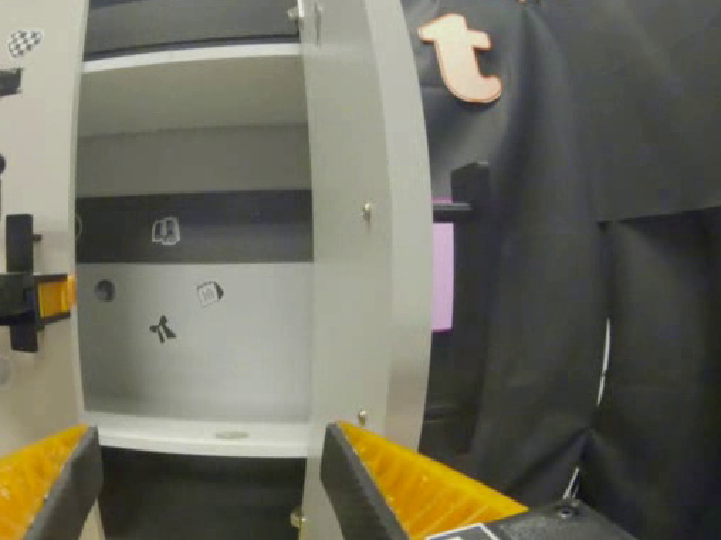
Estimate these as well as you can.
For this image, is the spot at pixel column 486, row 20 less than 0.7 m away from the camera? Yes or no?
No
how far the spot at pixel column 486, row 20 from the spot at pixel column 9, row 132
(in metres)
1.161 m
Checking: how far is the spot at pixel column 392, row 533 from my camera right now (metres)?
0.089 m
